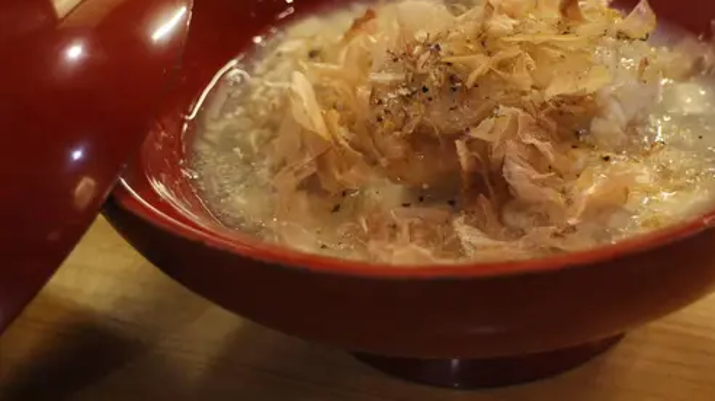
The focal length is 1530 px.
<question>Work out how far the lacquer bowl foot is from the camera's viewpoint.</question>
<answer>32.9cm</answer>
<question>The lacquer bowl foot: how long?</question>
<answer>5.6cm</answer>
